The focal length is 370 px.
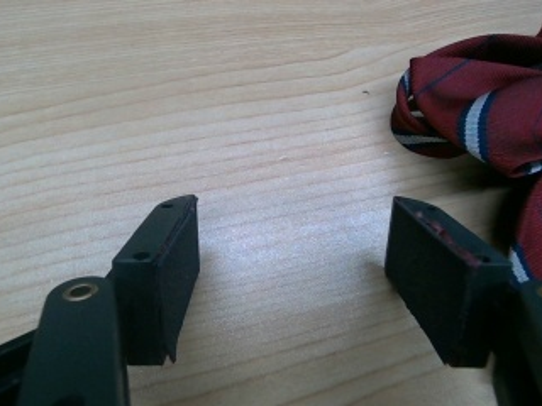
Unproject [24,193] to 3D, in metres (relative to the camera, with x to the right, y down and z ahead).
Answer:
(-0.081, -0.003, 0.117)

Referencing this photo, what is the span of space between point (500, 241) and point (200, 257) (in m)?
0.093

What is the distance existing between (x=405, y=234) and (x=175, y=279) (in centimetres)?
5.3

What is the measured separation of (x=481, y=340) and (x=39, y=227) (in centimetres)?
12.1

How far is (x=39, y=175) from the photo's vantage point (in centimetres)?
12.1

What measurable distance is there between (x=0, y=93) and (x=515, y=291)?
17.4cm

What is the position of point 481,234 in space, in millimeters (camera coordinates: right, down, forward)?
(67, 10, 118)

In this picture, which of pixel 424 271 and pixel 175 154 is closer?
pixel 424 271

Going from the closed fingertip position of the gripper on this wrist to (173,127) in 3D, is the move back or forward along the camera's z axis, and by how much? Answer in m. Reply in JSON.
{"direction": "forward", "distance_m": 0.019}

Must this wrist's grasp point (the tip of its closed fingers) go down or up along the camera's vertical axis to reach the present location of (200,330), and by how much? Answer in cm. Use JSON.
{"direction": "down", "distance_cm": 2.7}

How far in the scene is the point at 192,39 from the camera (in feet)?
0.519

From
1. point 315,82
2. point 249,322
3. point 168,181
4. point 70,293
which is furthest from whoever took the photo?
point 315,82

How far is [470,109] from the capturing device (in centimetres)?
11.0

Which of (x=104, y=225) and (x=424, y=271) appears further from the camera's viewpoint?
(x=104, y=225)

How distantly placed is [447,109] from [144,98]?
0.352ft

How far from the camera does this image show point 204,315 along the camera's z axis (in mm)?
102

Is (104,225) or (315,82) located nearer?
(104,225)

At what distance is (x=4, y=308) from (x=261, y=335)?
0.072 metres

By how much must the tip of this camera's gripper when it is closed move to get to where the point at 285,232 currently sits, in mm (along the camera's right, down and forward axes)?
(-2, 2, 2)

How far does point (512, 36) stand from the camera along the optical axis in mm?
126

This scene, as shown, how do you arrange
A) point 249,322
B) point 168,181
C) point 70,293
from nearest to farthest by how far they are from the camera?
point 70,293 < point 249,322 < point 168,181

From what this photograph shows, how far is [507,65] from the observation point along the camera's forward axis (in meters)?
0.124

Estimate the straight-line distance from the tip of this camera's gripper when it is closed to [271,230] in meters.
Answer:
0.006

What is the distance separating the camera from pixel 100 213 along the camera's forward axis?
0.115m

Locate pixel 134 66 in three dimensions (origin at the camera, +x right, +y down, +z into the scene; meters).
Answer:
(-0.056, -0.056, 0.148)

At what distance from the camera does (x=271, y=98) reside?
14.3 cm

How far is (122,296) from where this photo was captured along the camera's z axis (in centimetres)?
6.7
